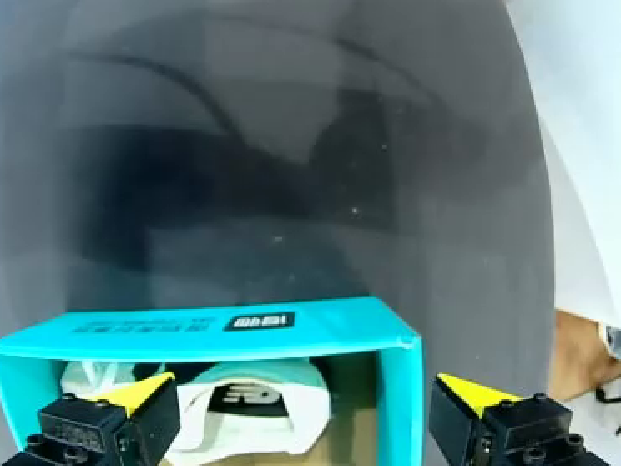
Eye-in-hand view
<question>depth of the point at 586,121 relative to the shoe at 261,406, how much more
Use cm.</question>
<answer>approx. 38.8 centimetres</answer>
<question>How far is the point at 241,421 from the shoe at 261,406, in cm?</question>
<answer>approx. 2.5 centimetres</answer>
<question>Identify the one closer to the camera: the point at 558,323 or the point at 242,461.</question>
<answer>the point at 242,461</answer>
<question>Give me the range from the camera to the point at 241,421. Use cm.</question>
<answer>approx. 29.3 centimetres</answer>
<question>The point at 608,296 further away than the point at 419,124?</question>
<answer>yes</answer>
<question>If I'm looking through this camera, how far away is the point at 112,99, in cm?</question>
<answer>approx. 34.8 centimetres</answer>
